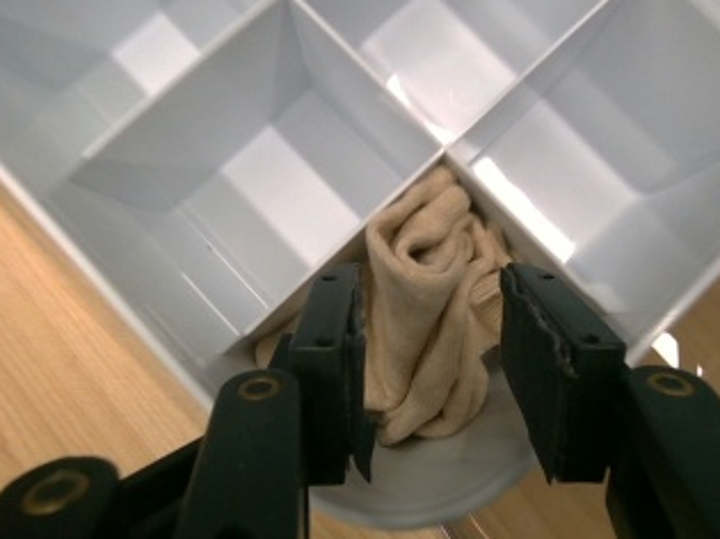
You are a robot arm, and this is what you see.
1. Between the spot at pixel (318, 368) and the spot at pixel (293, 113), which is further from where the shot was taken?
spot at pixel (293, 113)
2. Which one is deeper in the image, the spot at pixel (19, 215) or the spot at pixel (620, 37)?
spot at pixel (19, 215)
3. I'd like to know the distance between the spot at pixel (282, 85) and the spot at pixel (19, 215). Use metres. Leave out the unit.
0.110
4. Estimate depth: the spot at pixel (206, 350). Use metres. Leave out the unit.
0.122
